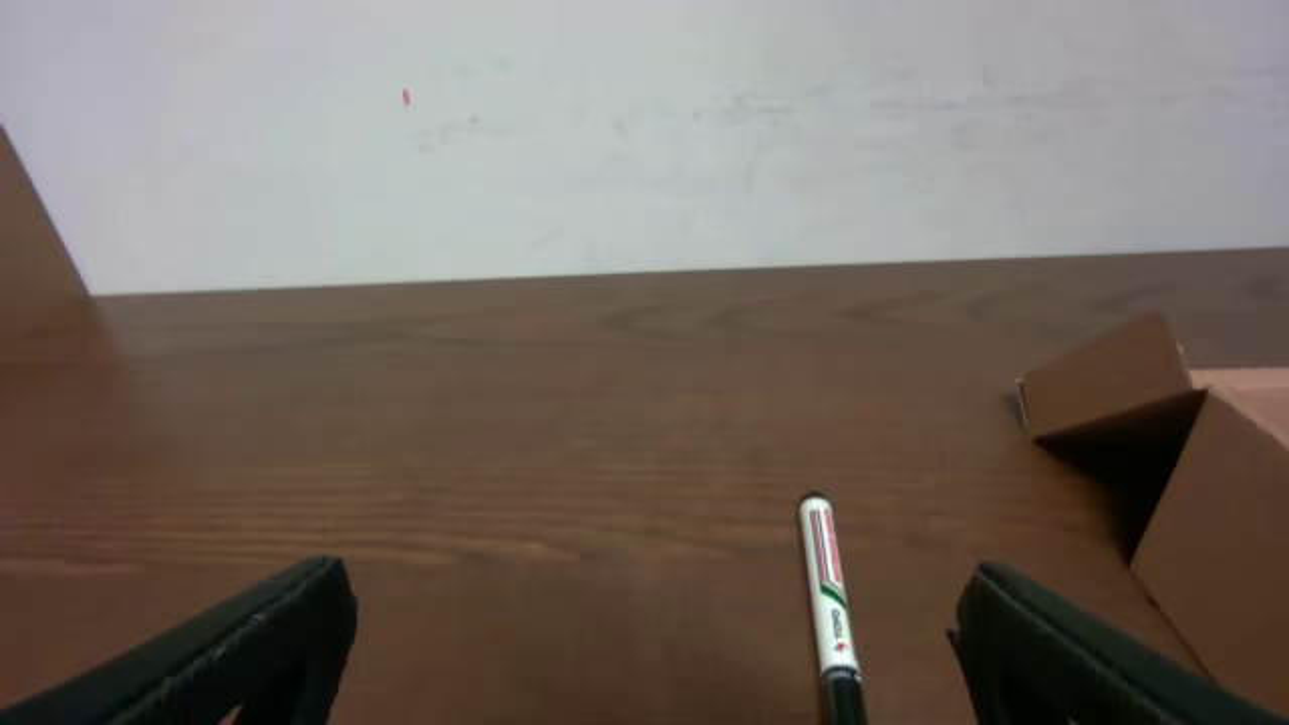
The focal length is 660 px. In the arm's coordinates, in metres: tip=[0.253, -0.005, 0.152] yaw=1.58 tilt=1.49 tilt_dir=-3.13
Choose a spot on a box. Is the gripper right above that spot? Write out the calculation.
Box: pixel (1120, 393)
Spot straight below the gripper: below the picture
Offset right in the picture ≈ 0.214 m
Offset up in the picture ≈ 0.186 m
Picture right, in the arm's axes = (cos(yaw), sin(yaw)) = (cos(1.58), sin(1.58)) = (-0.009, 1.000)
Picture up, in the arm's axes = (-sin(yaw), cos(yaw)) = (-1.000, -0.009)
Move = offset right × picture right + offset up × picture up = 0.214 × (-0.009, 1.000) + 0.186 × (-1.000, -0.009) = (-0.188, 0.212) m
New position = tip + move = (0.253, -0.005) + (-0.188, 0.212) = (0.065, 0.207) m
Distance to move = √((-0.188)² + 0.212²) = 0.283 m
Lined up (within 0.02 m)? 0.283 ≥ 0.02, so no
